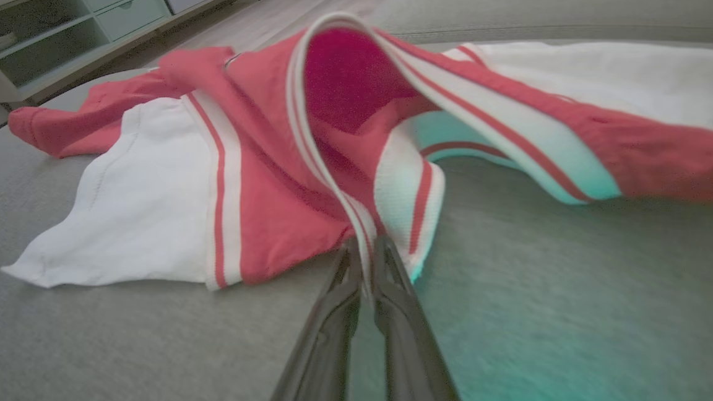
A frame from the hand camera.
How far does the camera sit from the spot at pixel (x=252, y=116)? [inches]
Looks like 6.0 inches.

How far does the camera sit from the low cabinet at pixel (x=117, y=7)? [inches]
Looks like 66.7 inches.

How far does the camera sit from the spot at pixel (x=554, y=62)? [inches]
Looks like 7.0 inches.

How far does the camera sit from the spot at pixel (x=452, y=232)? [inches]
Looks like 4.7 inches.

How far does the camera sit from the spot at pixel (x=549, y=252)? [inches]
Looks like 4.1 inches.

How far does the camera sit from the spot at pixel (x=296, y=226)? [inches]
Looks like 4.9 inches.

the depth at the spot at pixel (x=571, y=90)? [inches]
That's 6.4 inches.

